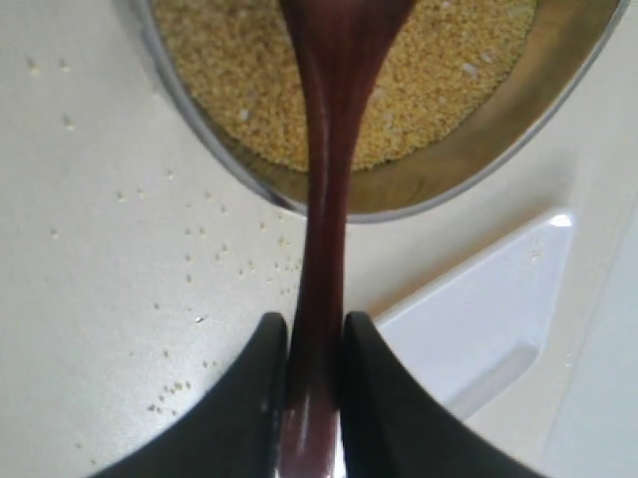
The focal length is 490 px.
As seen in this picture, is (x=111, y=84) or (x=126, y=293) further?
(x=126, y=293)

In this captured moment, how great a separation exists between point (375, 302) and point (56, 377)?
0.152 metres

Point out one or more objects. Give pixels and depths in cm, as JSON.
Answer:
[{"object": "millet", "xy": [229, 70], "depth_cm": 10.0}, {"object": "metal bowl", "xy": [478, 149], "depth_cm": 14.8}, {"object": "tray", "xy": [487, 310], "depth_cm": 34.5}, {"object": "wooden spoon", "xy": [321, 200], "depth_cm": 10.0}]

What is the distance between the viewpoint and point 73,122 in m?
0.136

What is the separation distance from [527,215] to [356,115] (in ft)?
0.789

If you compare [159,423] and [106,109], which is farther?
[159,423]

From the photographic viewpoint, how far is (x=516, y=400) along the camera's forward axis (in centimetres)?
49.1

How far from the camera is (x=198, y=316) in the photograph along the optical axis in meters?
0.200

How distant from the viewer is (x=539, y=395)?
52.6 cm

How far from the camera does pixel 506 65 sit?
0.151m

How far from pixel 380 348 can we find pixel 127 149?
98mm

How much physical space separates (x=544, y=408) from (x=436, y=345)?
0.326 meters

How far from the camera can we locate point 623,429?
1.710ft

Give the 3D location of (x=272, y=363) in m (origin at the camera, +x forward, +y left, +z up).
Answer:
(0.091, 0.008, -0.027)

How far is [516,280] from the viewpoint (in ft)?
1.129

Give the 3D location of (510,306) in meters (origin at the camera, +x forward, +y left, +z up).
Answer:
(0.362, -0.142, -0.065)

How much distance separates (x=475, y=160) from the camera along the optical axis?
0.480ft

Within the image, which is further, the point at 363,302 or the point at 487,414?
the point at 487,414
